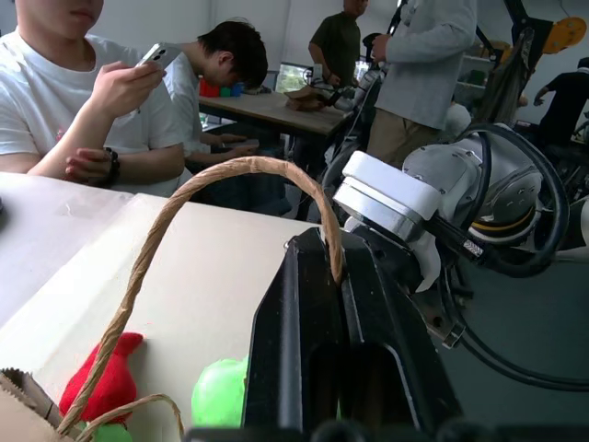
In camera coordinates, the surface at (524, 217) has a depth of 27.7 centimeters.
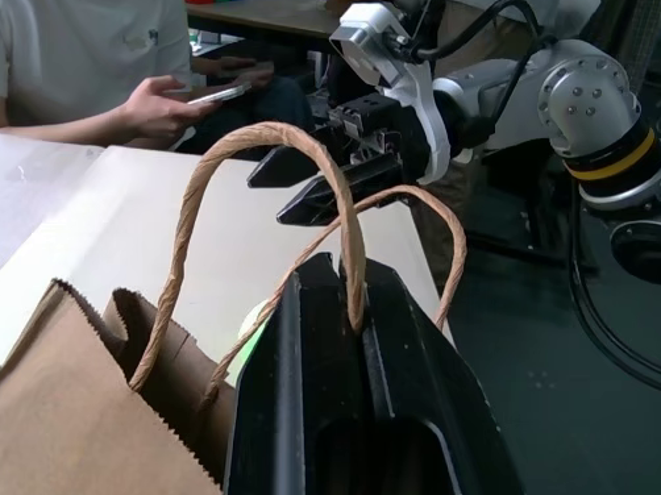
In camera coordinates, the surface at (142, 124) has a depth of 74.4 centimeters.
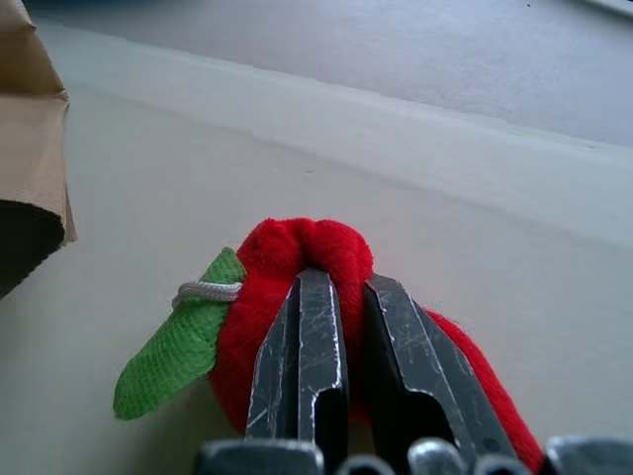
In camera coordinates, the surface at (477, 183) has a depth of 13.7 centimeters.
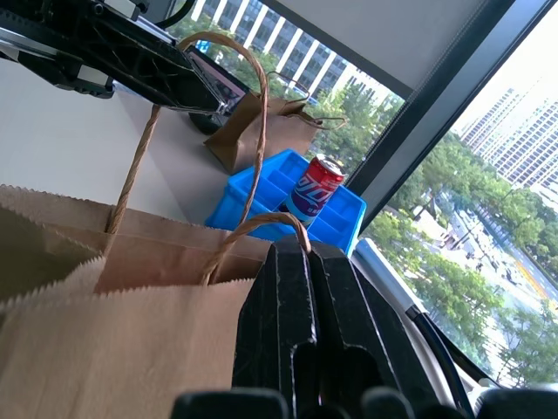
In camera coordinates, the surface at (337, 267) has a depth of 7.5 centimeters.
